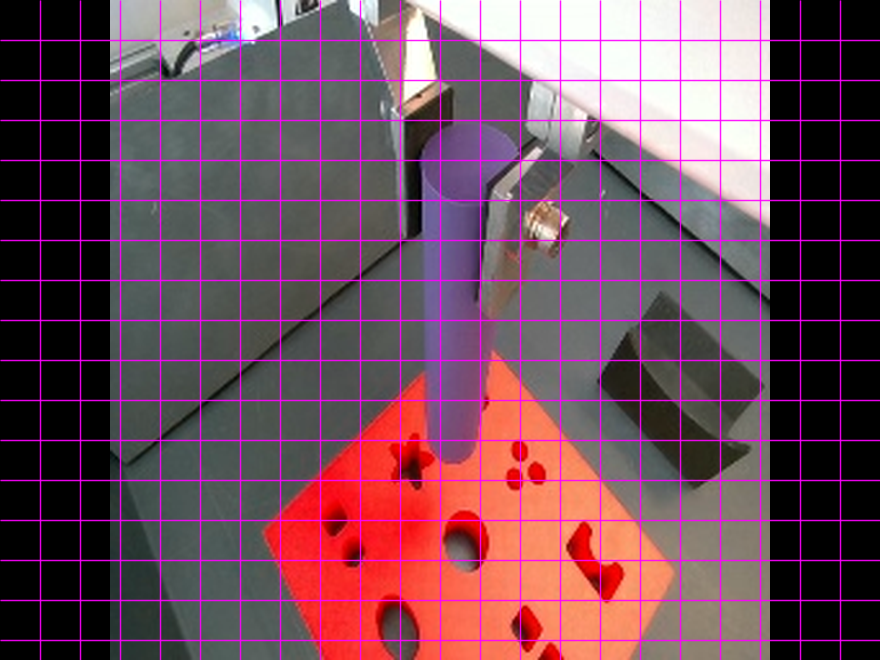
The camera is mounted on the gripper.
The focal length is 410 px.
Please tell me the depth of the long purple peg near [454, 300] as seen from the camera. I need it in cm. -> I'd say 15.7 centimeters.
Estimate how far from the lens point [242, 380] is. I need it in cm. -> Looks like 41.7 centimeters.
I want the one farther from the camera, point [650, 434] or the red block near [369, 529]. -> Farther: point [650, 434]
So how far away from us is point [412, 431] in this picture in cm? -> 34.8 centimeters.
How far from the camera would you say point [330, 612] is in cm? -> 28.8 centimeters, roughly.
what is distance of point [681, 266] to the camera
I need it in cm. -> I'd estimate 50.8 centimeters.
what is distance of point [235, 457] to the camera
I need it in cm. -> Close to 38.2 centimeters.
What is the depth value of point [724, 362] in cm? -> It's roughly 41.3 centimeters from the lens.
